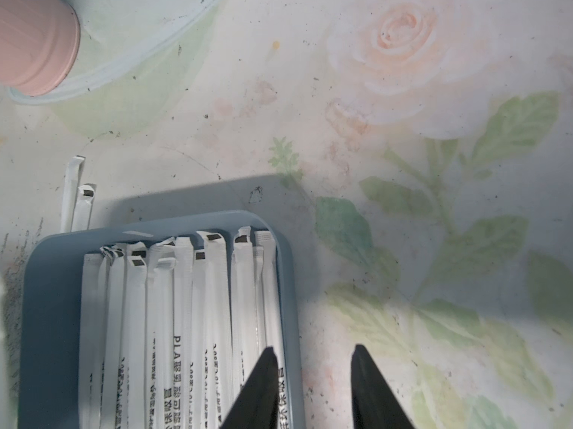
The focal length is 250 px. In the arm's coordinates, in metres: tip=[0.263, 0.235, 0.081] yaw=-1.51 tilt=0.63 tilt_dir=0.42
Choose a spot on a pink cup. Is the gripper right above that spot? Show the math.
Pink cup: pixel (11, 31)
Where the gripper would land: (336, 308)
Gap right in the picture: about -0.250 m
Gap up in the picture: about 0.193 m
Picture right, in the arm's axes = (cos(yaw), sin(yaw)) = (cos(-1.51), sin(-1.51)) = (0.061, -0.998)
Picture up, in the arm's axes = (-sin(yaw), cos(yaw)) = (0.998, 0.061)
Move = gap right * picture right + gap up * picture up = -0.250 * (0.061, -0.998) + 0.193 * (0.998, 0.061) = (0.177, 0.261) m
New position = tip + move = (0.263, 0.235) + (0.177, 0.261) = (0.440, 0.496) m
Length of the move = sqrt(0.177^2 + 0.261^2) = 0.315 m
Lined up (within 0.02 m)? 0.315 >= 0.02, so no
